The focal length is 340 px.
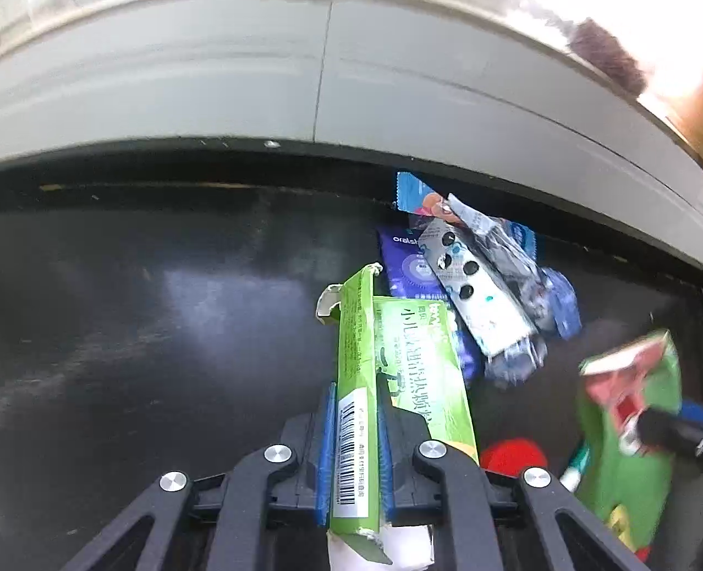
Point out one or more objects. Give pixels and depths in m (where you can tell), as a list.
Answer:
- flattened green carton (392, 364)
- red cap (514, 455): 0.168 m
- black counter (127, 343): 0.184 m
- white tiled wall (239, 74): 0.203 m
- snack bag (628, 415): 0.102 m

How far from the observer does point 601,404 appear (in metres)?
0.112

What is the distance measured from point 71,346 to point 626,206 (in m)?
0.524

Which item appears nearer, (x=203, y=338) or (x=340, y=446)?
(x=340, y=446)

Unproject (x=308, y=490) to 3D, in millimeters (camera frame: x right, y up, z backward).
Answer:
(-10, -46, -66)

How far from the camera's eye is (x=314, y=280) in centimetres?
23.3

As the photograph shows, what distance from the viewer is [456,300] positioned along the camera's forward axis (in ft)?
0.686

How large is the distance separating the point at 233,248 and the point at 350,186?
10.9 centimetres

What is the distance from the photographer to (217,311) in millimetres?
208

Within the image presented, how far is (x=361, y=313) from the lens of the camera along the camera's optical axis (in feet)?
0.402

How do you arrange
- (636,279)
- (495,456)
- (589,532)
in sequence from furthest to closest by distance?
(636,279)
(495,456)
(589,532)

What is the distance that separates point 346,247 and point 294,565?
216 mm

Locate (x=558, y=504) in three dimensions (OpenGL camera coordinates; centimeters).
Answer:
(4.3, -4.5, -4.9)

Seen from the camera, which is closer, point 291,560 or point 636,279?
point 291,560

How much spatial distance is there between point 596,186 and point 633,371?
23.9 cm

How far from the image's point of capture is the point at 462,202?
0.283m

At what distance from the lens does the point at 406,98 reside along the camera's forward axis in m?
0.222

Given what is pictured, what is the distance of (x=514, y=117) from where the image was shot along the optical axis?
0.222 m
